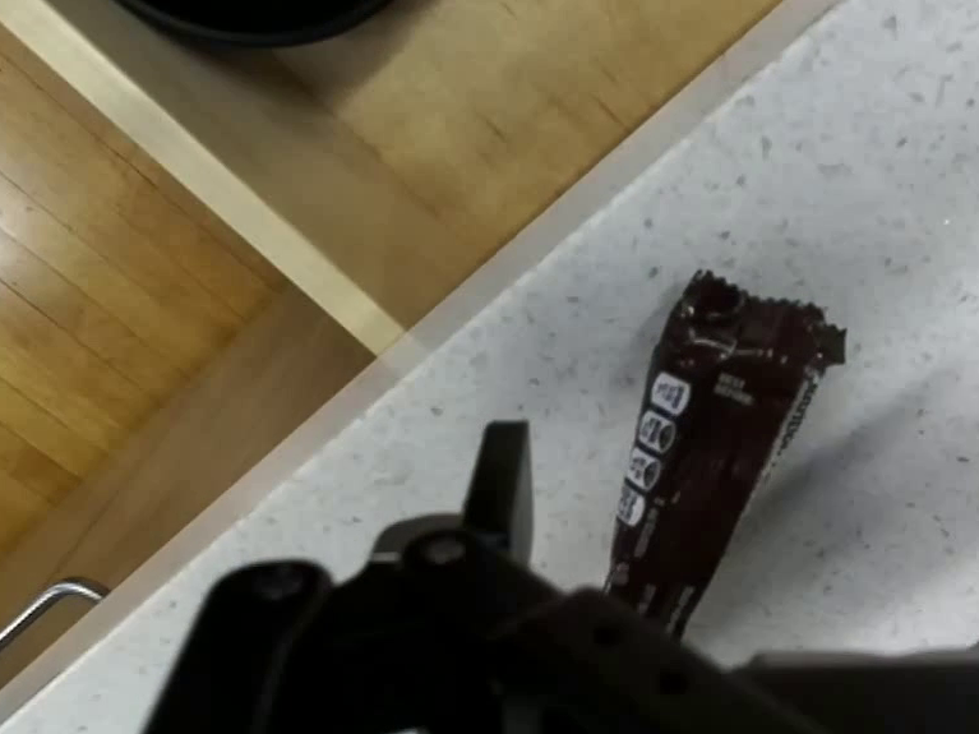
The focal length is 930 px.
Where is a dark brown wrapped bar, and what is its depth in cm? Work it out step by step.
Position in the image: (719, 434)
Opposite edges: (640, 407), (763, 480)
Apparent size = sqrt((763 - 640)**2 + (480 - 407)**2) = 143 px
Actual size ~ 2.9 cm
Distance = focal length * actual size / apparent size = 930 * 2.9 / 143 = 18.9 cm
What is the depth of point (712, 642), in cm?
24.1
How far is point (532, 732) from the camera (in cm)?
9.3
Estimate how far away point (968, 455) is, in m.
0.216
